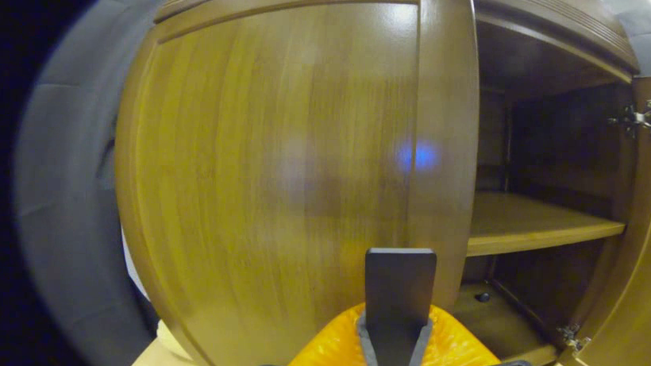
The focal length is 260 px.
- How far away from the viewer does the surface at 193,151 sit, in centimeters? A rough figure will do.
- Looks like 16 centimeters.
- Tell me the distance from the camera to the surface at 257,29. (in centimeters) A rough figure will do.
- The surface at 257,29 sits about 14 centimeters away.
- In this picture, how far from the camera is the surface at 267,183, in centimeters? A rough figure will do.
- The depth is 15 centimeters.
